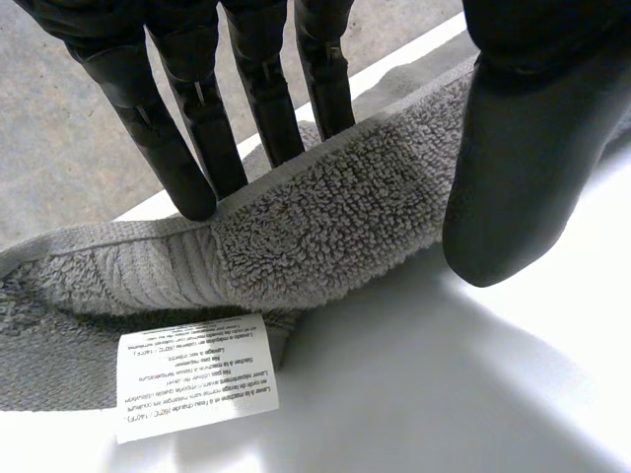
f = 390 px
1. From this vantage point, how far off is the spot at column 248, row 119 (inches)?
It's 26.3 inches away.
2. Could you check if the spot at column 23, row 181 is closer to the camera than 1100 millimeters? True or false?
true
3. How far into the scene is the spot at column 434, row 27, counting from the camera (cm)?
About 74.7 centimeters from the camera.
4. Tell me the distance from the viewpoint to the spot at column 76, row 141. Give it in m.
The spot at column 76, row 141 sits about 0.581 meters away.
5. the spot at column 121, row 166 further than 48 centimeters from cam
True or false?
true
